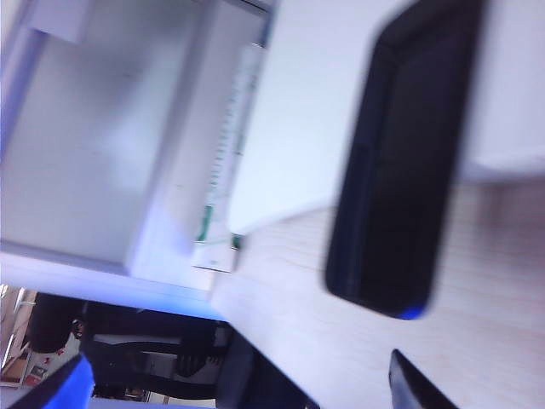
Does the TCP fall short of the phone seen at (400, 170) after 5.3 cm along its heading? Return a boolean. True
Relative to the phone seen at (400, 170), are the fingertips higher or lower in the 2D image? Lower.
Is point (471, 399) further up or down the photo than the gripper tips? Down.
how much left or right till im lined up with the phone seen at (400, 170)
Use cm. Right 6.6 cm.
